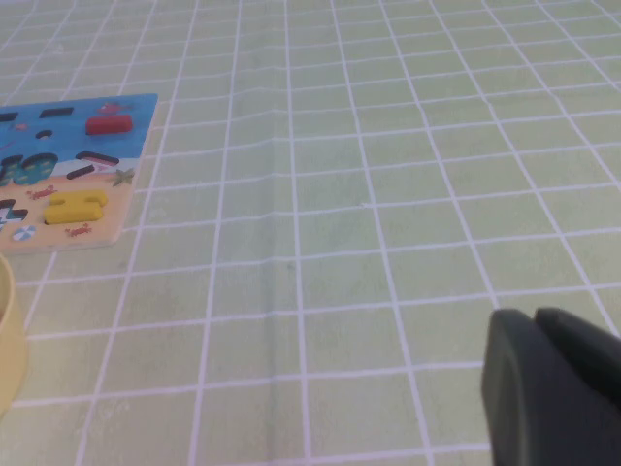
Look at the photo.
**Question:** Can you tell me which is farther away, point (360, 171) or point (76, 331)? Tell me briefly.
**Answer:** Point (360, 171), it's more distant.

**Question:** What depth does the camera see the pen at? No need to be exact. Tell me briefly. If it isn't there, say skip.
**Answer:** skip

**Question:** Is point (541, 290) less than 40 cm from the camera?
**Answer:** yes

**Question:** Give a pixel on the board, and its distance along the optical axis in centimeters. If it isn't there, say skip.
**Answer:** (131, 185), 40 cm

